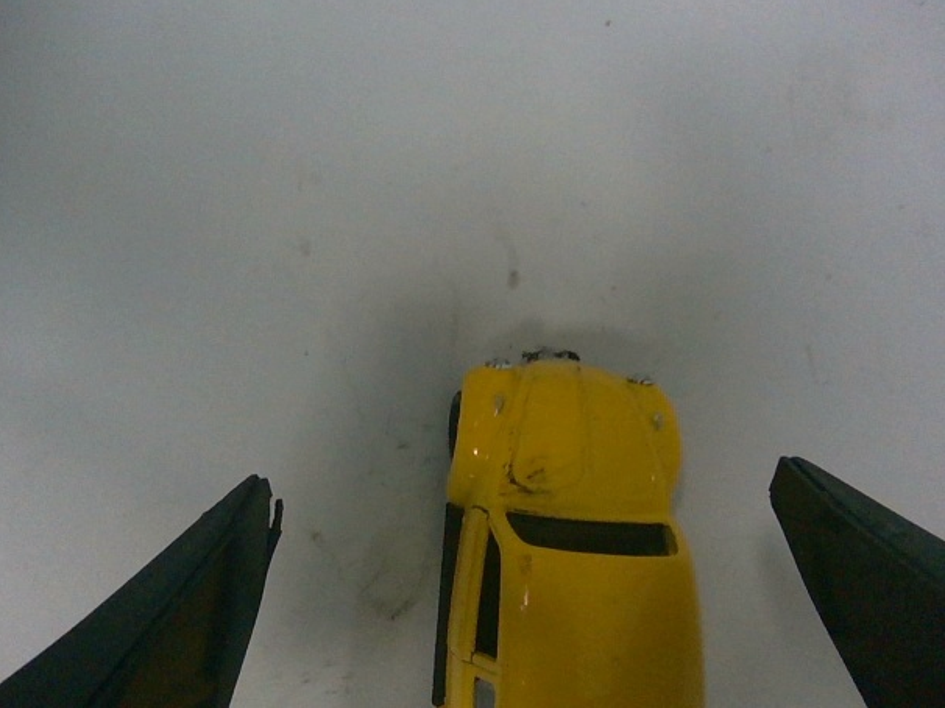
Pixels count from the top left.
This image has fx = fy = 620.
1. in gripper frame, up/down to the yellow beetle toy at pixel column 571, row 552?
0.003 metres down.
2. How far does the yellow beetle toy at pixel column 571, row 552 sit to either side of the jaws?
0.011 metres right.
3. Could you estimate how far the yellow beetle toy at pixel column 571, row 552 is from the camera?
About 0.091 metres.
